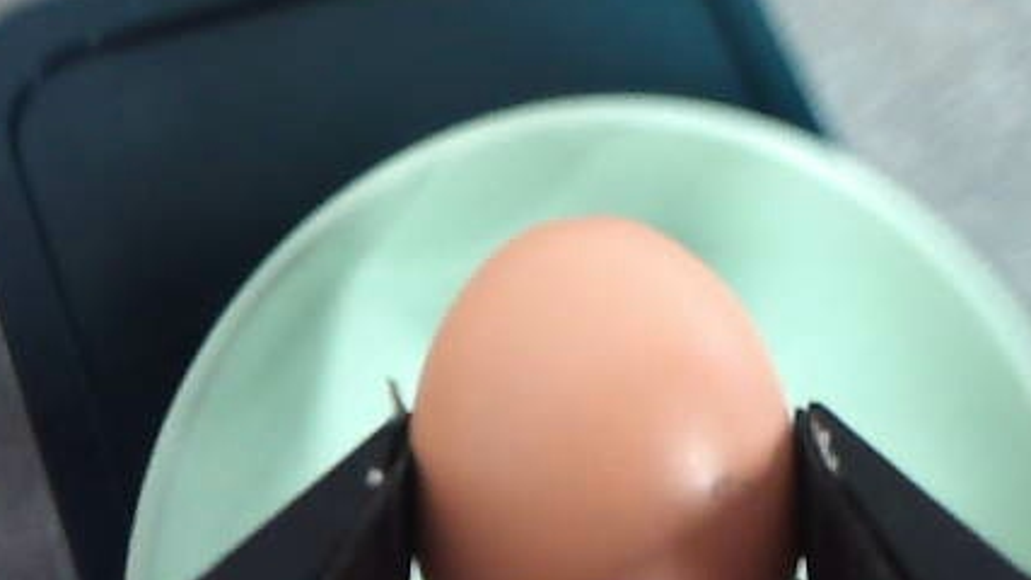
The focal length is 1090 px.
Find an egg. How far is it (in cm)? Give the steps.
Position in the image: (600, 424)
Edge pixels: (419, 499), (793, 480)
Span in pixels = √((793 − 419)² + (499 − 480)²) = 374 px
True span ≈ 3.8 cm
Distance from the camera = focal length × true span / span in pixels = 1090 × 3.8 / 374 = 11.1 cm
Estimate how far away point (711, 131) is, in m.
0.177
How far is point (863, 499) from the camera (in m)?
0.103
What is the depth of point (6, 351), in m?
0.196
